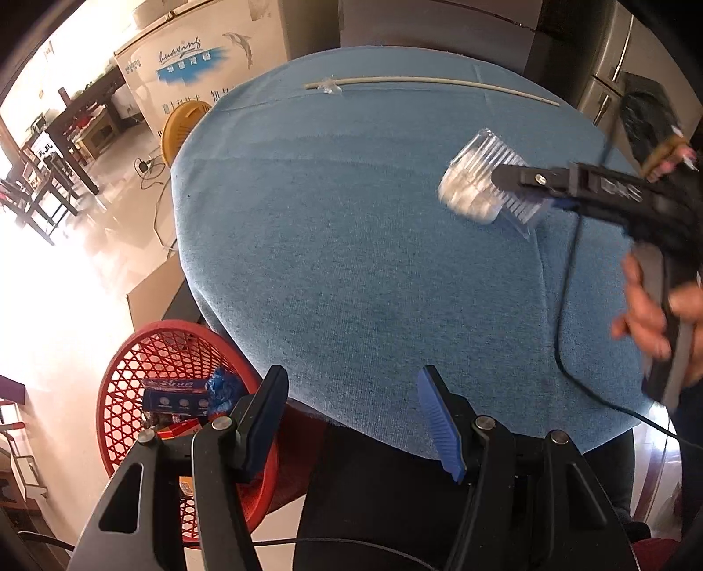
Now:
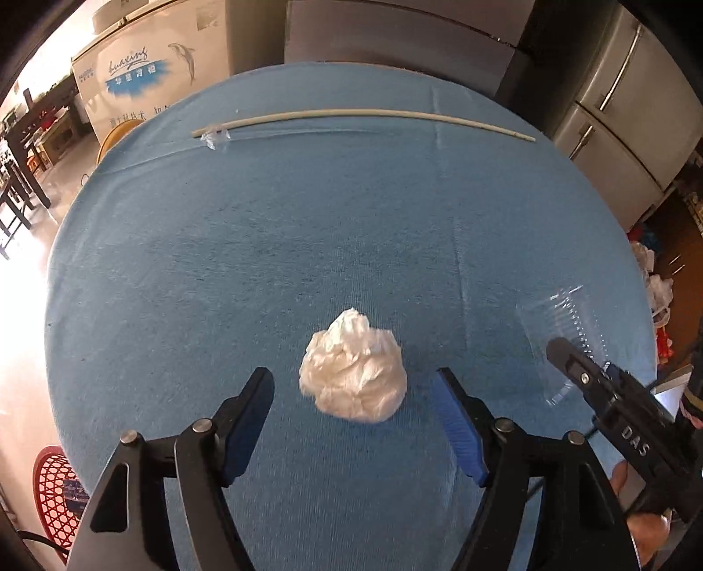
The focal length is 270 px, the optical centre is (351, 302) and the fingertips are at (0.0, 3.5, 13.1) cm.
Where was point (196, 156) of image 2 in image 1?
[314, 98]
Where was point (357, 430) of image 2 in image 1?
[474, 227]
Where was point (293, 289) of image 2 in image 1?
[421, 159]
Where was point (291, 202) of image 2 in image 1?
[398, 123]
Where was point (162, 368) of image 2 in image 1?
[334, 194]
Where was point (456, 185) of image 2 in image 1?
[504, 124]
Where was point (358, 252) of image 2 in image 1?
[454, 147]
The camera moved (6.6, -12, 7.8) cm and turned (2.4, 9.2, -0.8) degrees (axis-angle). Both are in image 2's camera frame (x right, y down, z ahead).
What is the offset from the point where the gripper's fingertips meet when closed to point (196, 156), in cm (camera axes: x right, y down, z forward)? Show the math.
Same point in image 1: (314, 98)
Lens distortion: too large to triangulate
Depth by eye ≈ 21.2 cm
Right of the camera ≈ -15.9 cm
Down from the camera ≈ -15.0 cm
From the fingertips = (right, down, depth) - fingertips = (-15.9, -15.0, 21.2) - (0.0, 3.5, 13.1) = (-15.9, -18.5, 8.1) cm
Would closing now pinch that exact spot? no
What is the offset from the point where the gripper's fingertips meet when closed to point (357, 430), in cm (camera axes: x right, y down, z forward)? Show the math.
Same point in image 1: (474, 227)
Lens distortion: too large to triangulate
Depth by eye ≈ 13.4 cm
Right of the camera ≈ 0.3 cm
Down from the camera ≈ 6.9 cm
From the fingertips = (right, down, depth) - fingertips = (0.3, 6.9, 13.4) - (0.0, 3.5, 13.1) = (0.3, 3.4, 0.3) cm
Would closing now pinch that exact spot? no
